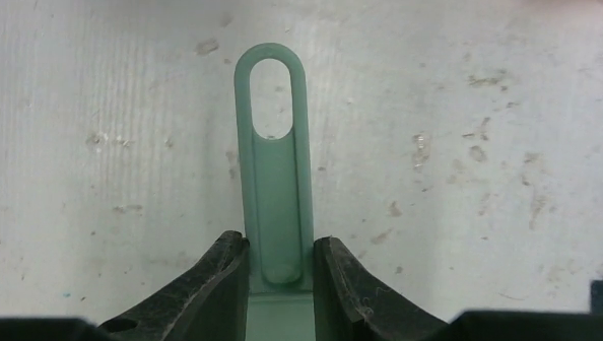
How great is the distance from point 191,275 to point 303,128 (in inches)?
2.33

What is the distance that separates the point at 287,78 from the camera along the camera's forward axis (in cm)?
22.8

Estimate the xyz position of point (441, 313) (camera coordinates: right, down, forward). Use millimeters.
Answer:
(77, 79, 241)

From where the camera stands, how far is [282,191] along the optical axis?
0.142 m

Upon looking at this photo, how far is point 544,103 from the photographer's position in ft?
0.808

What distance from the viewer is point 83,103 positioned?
0.215 m

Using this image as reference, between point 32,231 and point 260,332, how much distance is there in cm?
13.9

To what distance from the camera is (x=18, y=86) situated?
211 mm

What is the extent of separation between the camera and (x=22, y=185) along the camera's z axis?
8.34 inches

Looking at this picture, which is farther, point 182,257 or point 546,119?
point 546,119

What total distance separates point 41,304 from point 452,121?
233mm

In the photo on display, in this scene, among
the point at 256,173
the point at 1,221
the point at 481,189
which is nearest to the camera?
the point at 256,173

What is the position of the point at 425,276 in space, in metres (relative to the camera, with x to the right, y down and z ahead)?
(0.068, 0.058, 0.240)

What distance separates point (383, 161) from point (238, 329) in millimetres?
148

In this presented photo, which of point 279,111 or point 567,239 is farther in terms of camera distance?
point 567,239

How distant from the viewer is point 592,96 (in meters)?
0.250

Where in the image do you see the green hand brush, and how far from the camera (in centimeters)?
(272, 142), 13.9 centimeters

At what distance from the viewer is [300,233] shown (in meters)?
0.145
